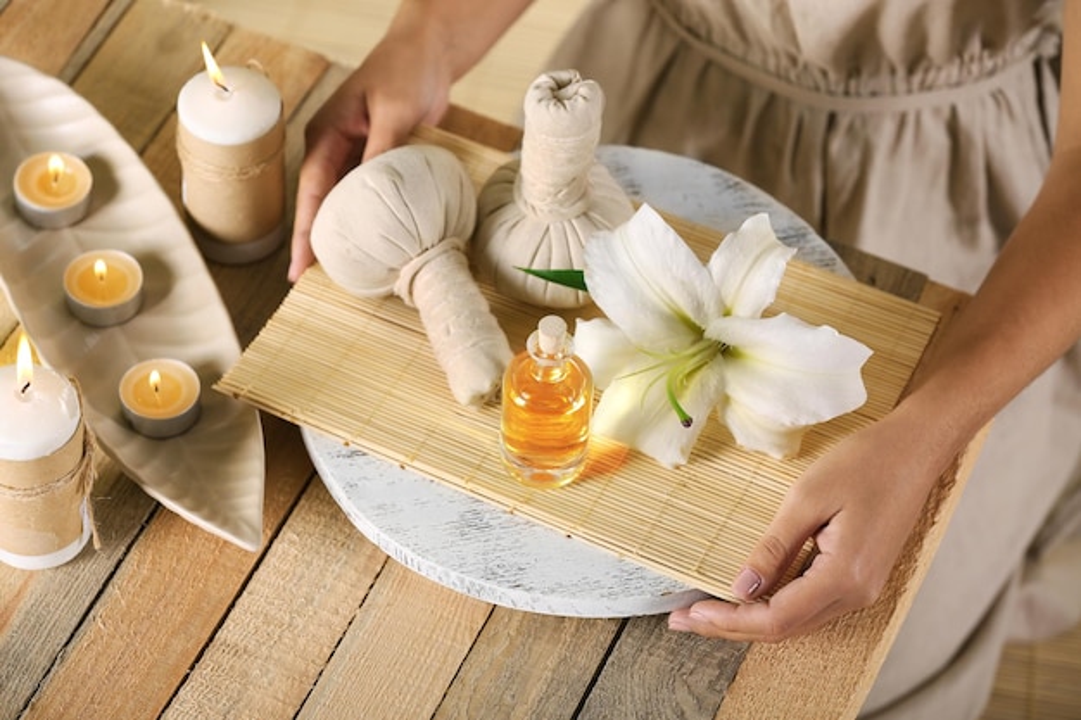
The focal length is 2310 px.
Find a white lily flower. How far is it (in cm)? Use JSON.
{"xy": [707, 344], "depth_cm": 105.2}
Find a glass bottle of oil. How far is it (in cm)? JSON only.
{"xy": [546, 408], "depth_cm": 105.3}
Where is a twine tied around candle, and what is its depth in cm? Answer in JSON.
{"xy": [225, 161], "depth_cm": 114.8}
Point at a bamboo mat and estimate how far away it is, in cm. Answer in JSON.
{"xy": [615, 489], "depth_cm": 108.2}
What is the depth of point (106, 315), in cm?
114.7
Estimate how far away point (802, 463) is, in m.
1.099
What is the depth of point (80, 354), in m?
1.140
